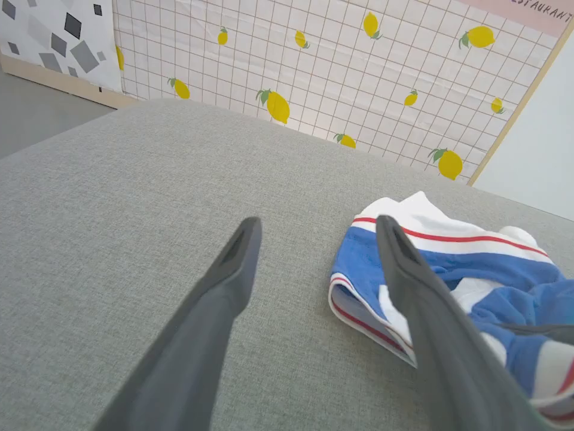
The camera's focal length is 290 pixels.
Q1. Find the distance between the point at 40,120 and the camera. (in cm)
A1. Somewhere near 98.4cm.

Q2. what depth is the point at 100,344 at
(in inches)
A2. The point at 100,344 sits about 6.9in away.

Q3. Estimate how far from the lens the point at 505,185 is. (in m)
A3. The camera is 1.060m from the point at 505,185.

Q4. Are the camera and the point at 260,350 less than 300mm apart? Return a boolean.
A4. True

